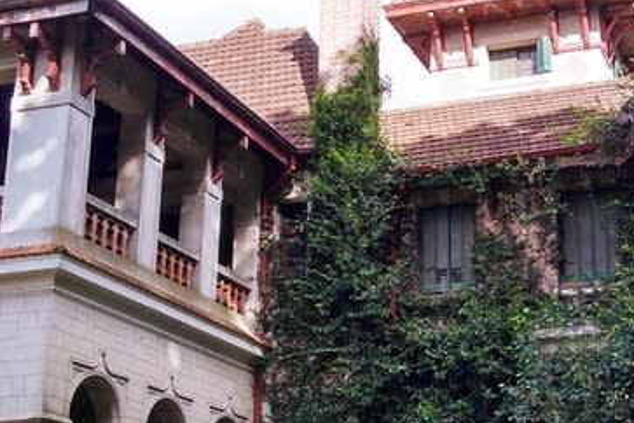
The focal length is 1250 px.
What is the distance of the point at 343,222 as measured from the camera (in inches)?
780

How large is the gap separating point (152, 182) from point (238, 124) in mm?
2012

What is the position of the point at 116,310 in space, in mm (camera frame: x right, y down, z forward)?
(-2612, 1288, 16427)

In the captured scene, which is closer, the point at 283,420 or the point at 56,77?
the point at 56,77

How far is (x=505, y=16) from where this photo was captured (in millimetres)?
25669

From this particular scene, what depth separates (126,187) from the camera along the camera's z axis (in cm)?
1757

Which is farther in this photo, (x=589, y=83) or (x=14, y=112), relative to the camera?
(x=589, y=83)

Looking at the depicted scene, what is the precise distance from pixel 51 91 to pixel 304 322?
5.89m

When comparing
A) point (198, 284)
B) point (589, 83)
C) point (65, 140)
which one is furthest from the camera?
point (589, 83)

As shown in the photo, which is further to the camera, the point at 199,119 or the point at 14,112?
the point at 199,119

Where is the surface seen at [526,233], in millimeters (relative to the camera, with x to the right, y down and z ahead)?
(3269, 341, 19275)

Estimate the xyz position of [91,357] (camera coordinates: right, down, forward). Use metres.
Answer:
(-2.82, 1.83, 15.81)

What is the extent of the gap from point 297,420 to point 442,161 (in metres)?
4.72

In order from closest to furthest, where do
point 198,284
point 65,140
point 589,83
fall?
point 65,140, point 198,284, point 589,83

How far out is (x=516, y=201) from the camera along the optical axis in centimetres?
1944

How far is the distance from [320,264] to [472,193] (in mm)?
2687

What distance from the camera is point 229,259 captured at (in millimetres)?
21529

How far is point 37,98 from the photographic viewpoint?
1614 cm

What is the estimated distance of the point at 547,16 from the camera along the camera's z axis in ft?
83.2

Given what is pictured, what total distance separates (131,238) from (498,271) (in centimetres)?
566

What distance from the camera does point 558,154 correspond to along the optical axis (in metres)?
19.1

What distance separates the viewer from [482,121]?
21379 mm

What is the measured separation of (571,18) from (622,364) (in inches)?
432
